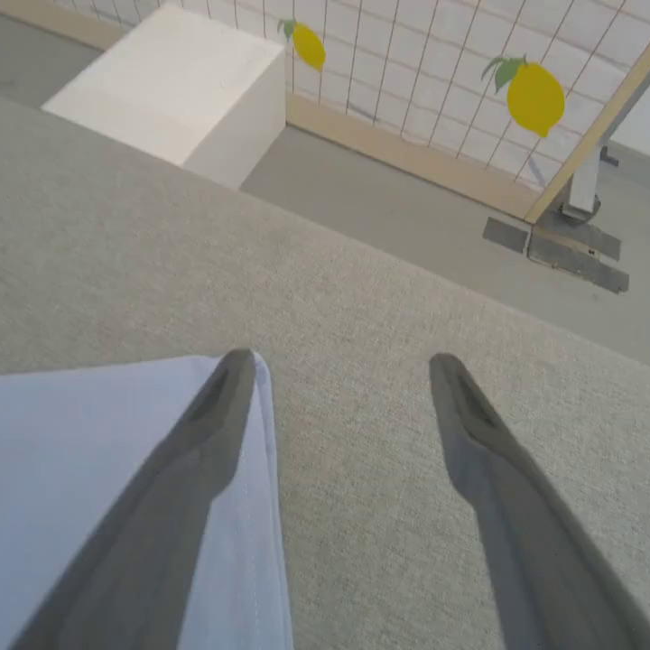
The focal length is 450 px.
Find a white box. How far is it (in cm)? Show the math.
Location: (182, 89)
Endpoints: (105, 53), (284, 128)
Size in pixels = √((284 − 105)² + (128 − 53)²) = 194 px
True size ≈ 28.9 cm
Depth = focal length × true size / size in pixels = 450 × 28.9 / 194 = 67.0 cm
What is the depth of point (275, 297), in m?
0.24
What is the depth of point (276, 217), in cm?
27.0
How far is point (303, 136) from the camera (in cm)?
80.0
